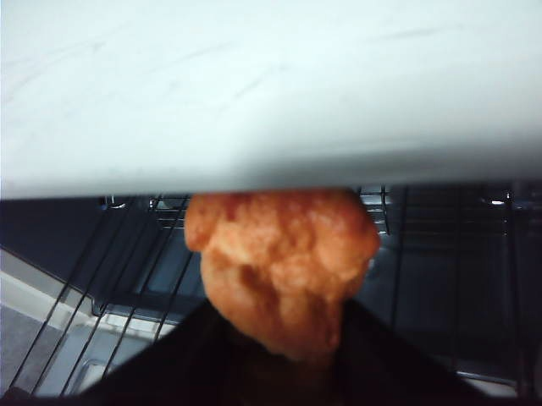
quick check: the surface at (339, 270) or the surface at (246, 178) closer to cam? Answer in a sentence. The surface at (246, 178) is in front.
What margin of depth does the surface at (161, 136) have over the surface at (528, 145) in mm? Answer in a sentence. It's 23 mm deeper.
Give an estimate of the distance between the bread at (280, 262) and the surface at (129, 377). In mm, please. Tell me briefly. Best guess: 37 mm.
Say the depth of the bread at (280, 262). In mm, please. Tell me briefly. Maybe 85 mm.
Tell me which of the surface at (129, 377) and the surface at (504, 391) is more distant from the lens. Tell me briefly. the surface at (504, 391)
Could you estimate how far the surface at (258, 357) is from the camera in mm? Answer in a sentence. I'd say 89 mm.
